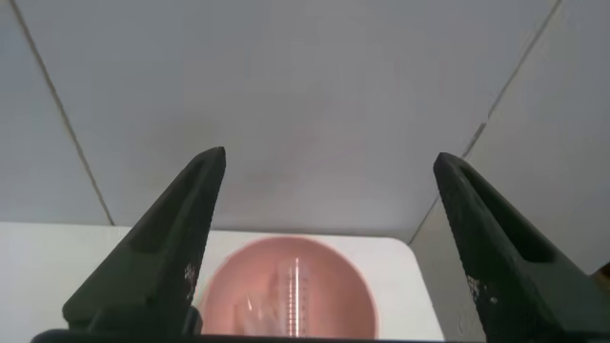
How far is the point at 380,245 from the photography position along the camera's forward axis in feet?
1.310

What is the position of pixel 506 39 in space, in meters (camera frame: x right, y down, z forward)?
(0.169, -0.112, 0.254)

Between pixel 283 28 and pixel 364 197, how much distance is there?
21.6 cm

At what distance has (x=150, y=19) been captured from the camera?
0.224 m

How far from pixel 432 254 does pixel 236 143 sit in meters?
0.332

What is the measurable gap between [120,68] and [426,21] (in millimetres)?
245

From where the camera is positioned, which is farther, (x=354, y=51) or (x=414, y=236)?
(x=414, y=236)

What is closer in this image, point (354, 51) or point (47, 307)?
point (354, 51)

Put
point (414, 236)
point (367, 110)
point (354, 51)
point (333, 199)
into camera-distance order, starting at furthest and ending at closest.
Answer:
point (414, 236)
point (333, 199)
point (367, 110)
point (354, 51)

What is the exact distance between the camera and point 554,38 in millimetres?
256

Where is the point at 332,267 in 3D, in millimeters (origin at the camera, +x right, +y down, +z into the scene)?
(29, 90, 301)

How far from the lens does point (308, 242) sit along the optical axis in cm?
30.2

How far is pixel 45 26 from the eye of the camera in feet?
0.729

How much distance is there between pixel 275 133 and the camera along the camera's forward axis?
0.987ft

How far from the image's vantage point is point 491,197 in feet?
0.311

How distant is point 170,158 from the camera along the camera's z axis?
0.312m

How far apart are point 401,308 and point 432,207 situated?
5.26 inches

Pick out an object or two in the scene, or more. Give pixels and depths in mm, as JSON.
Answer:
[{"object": "pink bowl", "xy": [348, 286], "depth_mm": 290}]
